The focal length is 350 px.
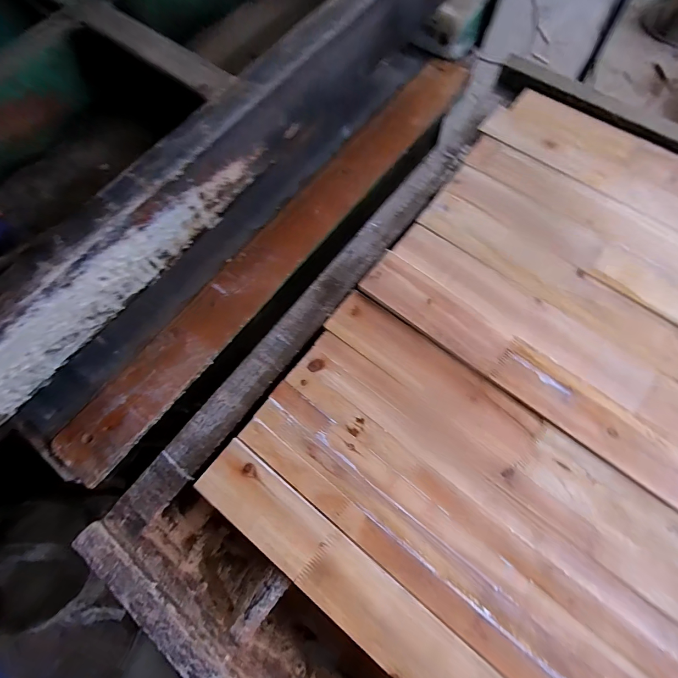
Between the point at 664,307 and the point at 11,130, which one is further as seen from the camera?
the point at 664,307

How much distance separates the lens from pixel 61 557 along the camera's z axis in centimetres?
92.8

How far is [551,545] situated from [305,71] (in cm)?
67.6

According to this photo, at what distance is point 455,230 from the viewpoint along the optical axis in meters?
0.554

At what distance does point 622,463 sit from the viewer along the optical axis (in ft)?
1.435

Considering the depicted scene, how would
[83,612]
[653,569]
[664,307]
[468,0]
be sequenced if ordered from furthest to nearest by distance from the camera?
[83,612] → [468,0] → [664,307] → [653,569]

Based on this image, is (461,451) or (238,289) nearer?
(461,451)

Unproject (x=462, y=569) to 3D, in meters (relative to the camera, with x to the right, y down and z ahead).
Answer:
(0.147, 0.274, 0.411)

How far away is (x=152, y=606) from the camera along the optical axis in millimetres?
410

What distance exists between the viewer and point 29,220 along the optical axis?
483mm

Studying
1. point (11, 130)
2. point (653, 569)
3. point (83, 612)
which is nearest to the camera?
point (653, 569)

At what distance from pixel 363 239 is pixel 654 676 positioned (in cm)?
64.4

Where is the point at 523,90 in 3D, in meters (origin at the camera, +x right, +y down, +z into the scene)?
(0.356, -0.477, 0.665)

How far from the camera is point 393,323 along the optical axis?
502mm

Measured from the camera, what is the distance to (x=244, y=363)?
0.526 meters

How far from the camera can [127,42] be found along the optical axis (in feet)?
1.536

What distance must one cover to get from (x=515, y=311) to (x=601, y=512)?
0.271 meters

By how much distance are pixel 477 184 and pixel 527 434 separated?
411mm

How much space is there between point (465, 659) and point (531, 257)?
0.528 m

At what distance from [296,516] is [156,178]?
0.432 meters

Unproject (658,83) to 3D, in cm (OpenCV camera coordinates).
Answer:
(171.8, -137.2, 186.0)

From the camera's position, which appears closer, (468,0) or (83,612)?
(468,0)

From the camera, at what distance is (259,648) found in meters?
0.434
